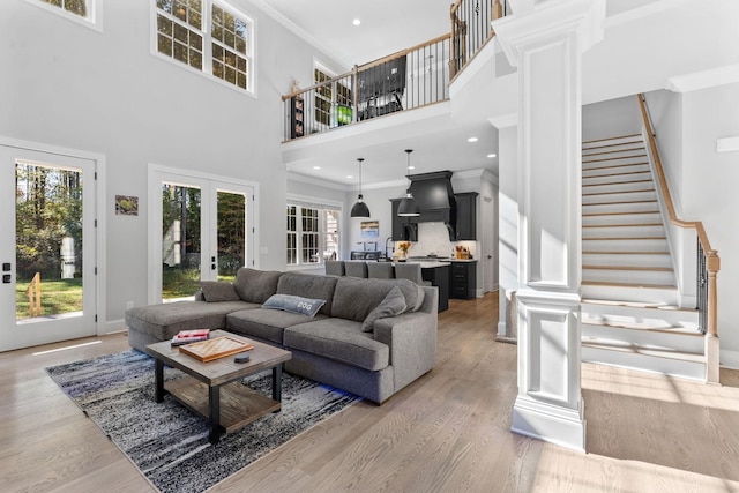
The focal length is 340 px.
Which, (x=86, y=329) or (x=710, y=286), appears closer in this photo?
(x=710, y=286)

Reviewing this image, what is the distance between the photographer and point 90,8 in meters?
4.30

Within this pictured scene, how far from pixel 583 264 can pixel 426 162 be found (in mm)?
3374

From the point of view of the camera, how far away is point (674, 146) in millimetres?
3857

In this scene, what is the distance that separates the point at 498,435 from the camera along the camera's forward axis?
6.96 feet

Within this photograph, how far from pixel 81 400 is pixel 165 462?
1304 millimetres

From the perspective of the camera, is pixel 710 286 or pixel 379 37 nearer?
pixel 710 286

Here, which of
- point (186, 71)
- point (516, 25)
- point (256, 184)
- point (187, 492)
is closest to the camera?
point (187, 492)

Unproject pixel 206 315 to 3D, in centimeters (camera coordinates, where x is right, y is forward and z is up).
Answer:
(-172, 356, -73)

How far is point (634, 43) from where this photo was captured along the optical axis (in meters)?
2.70

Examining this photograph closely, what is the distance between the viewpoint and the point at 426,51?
784 cm

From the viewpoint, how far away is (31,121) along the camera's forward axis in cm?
386

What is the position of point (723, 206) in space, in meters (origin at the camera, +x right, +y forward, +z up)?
(3.55, 3.40, 0.41)

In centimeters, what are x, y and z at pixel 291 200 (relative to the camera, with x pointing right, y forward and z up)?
(-187, 812, 111)

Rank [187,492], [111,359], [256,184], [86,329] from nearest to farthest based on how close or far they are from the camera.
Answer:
[187,492], [111,359], [86,329], [256,184]

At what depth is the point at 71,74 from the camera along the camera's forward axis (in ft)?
13.5

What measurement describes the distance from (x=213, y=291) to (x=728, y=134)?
5.90 m

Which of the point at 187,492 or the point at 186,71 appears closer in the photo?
the point at 187,492

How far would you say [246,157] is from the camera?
20.1ft

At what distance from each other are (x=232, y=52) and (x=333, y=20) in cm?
220

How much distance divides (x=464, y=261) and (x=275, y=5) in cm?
626

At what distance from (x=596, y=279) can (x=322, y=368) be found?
3.62 metres

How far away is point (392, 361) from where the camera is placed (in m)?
2.61
